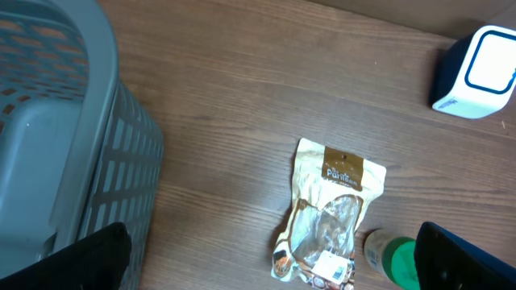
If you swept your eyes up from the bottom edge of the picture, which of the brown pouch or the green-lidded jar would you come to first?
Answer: the green-lidded jar
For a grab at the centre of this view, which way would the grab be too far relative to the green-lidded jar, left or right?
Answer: left
